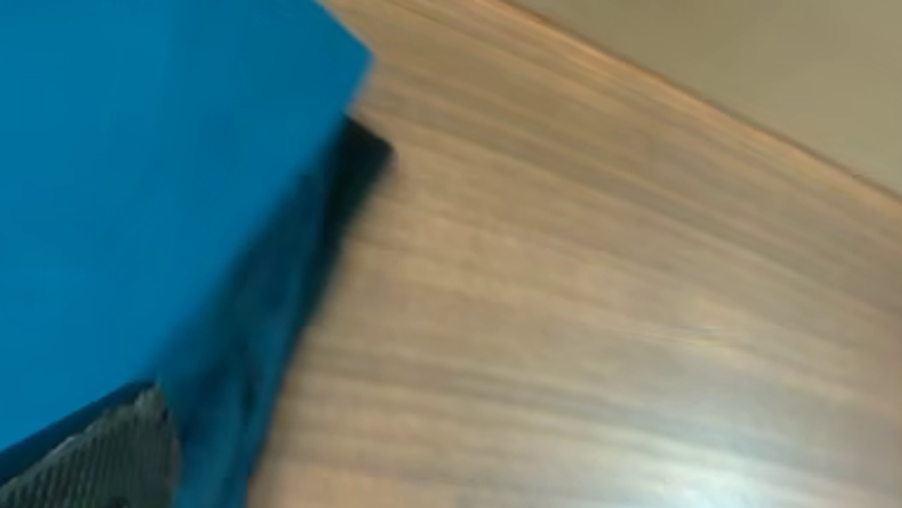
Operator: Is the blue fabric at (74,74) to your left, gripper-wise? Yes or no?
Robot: yes
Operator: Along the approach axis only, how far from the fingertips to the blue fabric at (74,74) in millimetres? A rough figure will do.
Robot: 134
